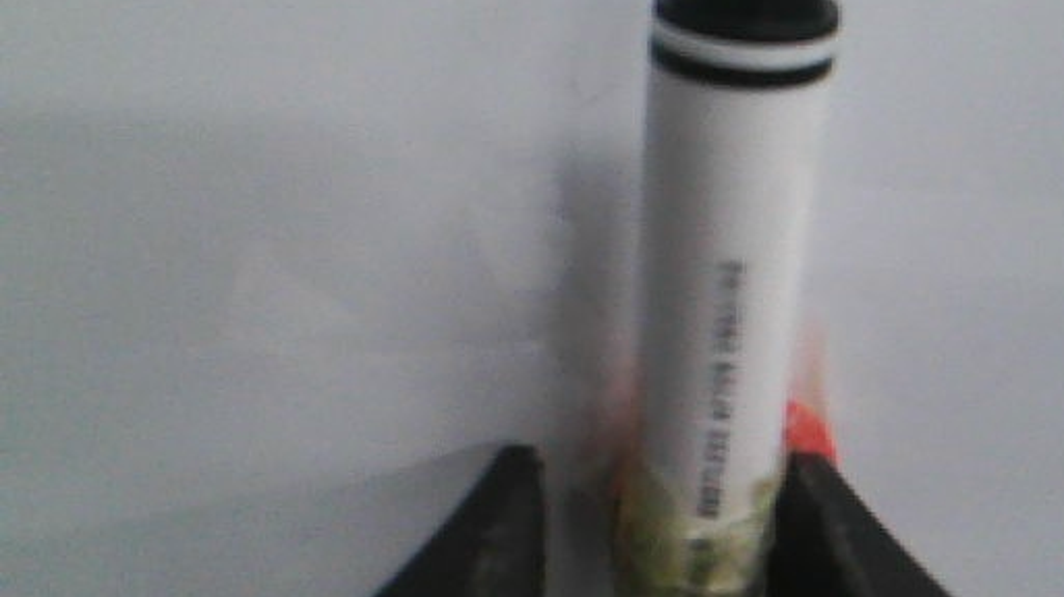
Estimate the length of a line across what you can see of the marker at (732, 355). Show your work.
True span ~ 1.4 cm
Edges: (642, 344), (788, 362)
Apparent span = sqrt((788 - 642)**2 + (362 - 344)**2) = 147 px
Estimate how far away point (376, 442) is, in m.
0.112
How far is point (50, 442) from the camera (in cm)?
10.2
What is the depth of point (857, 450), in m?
0.129
